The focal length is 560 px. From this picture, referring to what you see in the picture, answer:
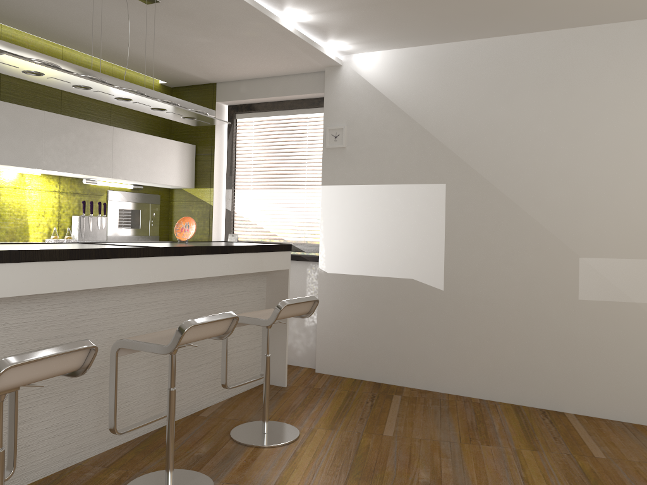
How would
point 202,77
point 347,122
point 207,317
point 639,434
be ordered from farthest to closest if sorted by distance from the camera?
point 202,77 → point 347,122 → point 639,434 → point 207,317

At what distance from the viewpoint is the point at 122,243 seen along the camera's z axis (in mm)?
3605

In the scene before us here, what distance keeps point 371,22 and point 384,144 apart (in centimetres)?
100

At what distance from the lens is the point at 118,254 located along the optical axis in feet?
9.34

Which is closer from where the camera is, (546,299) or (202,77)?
(546,299)

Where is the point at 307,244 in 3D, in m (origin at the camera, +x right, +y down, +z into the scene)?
(-0.15, 0.01, 5.26)

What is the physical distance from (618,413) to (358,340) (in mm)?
1979

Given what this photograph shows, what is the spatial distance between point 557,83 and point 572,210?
927 mm

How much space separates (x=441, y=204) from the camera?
4.42 m

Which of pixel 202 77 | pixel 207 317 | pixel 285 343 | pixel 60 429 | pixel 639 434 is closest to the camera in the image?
pixel 207 317

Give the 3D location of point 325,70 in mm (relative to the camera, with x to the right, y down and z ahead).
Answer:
(19, -1494, 4862)

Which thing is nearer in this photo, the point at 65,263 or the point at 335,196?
the point at 65,263

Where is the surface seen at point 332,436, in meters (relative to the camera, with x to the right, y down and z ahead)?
(0.06, 1.18, 3.42)

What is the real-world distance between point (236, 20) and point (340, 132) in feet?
4.41

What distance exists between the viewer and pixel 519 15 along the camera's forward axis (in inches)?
149

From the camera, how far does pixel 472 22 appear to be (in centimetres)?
394

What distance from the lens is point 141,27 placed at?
13.2 ft

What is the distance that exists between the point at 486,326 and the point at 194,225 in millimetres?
2313

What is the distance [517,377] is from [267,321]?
2.11 m

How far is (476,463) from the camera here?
10.1ft

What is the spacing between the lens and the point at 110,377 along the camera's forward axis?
2.55 meters

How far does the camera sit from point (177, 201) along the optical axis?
575 cm

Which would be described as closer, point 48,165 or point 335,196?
point 48,165
